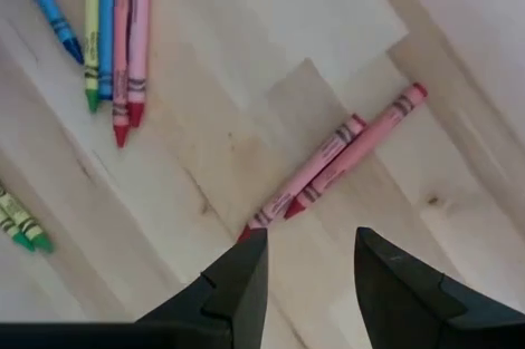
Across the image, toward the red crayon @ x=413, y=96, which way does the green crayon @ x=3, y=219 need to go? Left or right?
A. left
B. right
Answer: B
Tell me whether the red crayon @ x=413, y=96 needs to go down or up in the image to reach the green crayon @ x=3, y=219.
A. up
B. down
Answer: B
